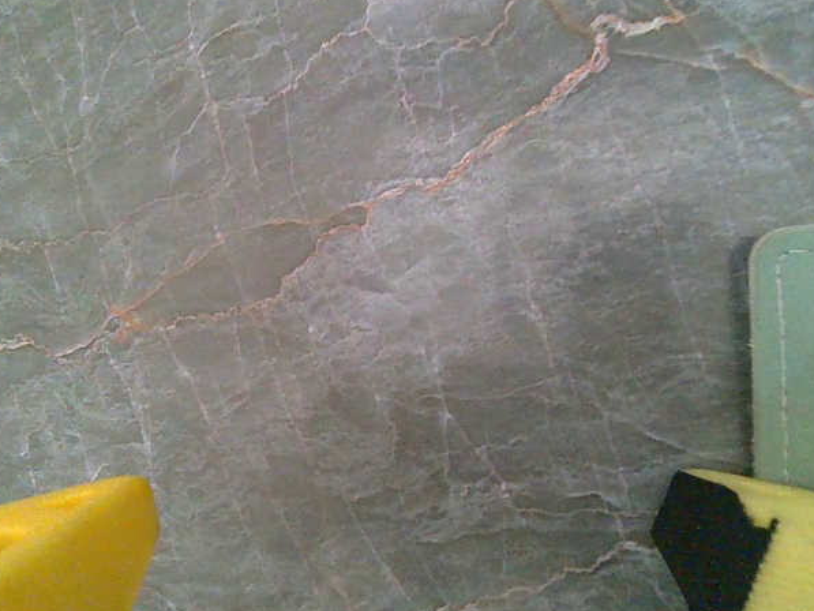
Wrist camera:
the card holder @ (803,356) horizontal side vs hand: right
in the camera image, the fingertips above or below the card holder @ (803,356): below
